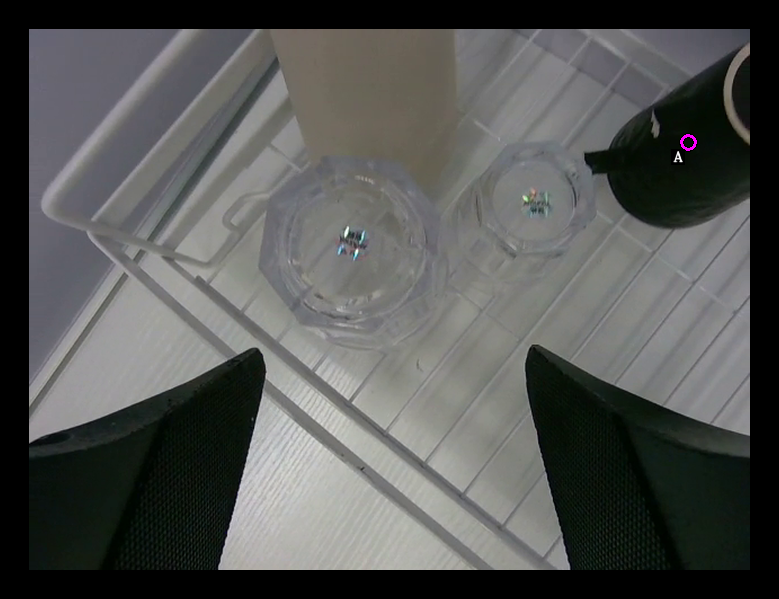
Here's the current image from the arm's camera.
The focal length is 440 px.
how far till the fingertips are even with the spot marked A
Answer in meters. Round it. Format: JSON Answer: {"estimate_m": 0.09}
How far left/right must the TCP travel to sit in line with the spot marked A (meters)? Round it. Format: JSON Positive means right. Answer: {"right_m": 0.13}
